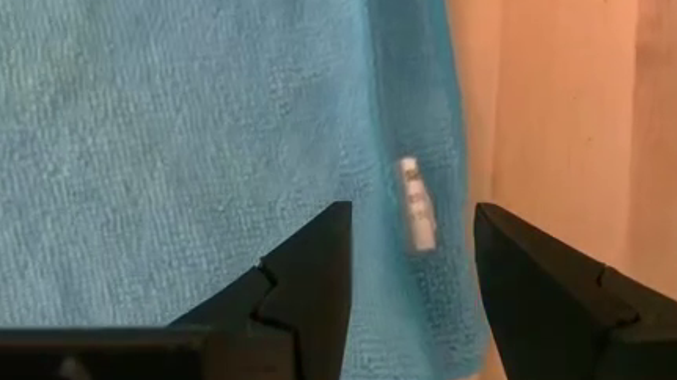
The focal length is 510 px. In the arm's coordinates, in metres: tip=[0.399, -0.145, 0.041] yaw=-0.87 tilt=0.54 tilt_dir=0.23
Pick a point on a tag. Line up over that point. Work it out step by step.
Tag: pixel (412, 208)
Spot straight below the gripper: (382, 219)
Gap right in the image ≈ 0.008 m
Gap up in the image ≈ 0.003 m
Image right, in the arm's axes = (cos(yaw), sin(yaw)) = (cos(-0.87), sin(-0.87)) = (0.645, -0.764)
Image up, in the arm's axes = (-sin(yaw), cos(yaw)) = (0.764, 0.645)
Move = gap right * image right + gap up * image up = 0.008 * (0.645, -0.764) + 0.003 * (0.764, 0.645) = (0.007, -0.004) m
New position = tip + move = (0.399, -0.145) + (0.007, -0.004) = (0.406, -0.149) m
Distance to move = sqrt(0.007^2 + (-0.004)^2) = 0.008 m
Lined up to begin with (within 0.02 m)? 0.008 < 0.02, so yes
